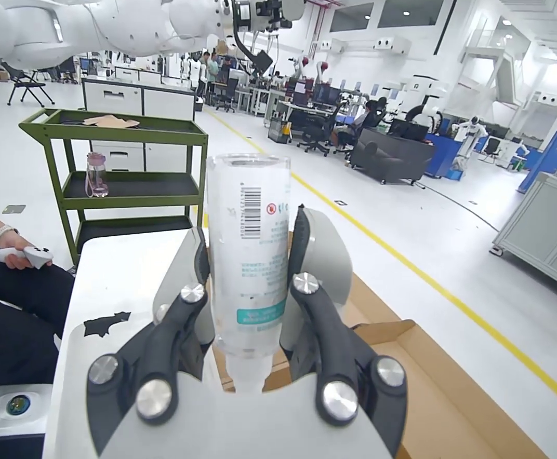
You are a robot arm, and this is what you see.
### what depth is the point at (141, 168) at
~179.1 cm

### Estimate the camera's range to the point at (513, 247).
~192.8 cm

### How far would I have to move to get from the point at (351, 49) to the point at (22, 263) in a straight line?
~685.4 cm

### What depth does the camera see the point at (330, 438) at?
~5.2 cm

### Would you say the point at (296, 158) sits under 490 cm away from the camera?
Yes

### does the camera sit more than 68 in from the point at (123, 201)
No

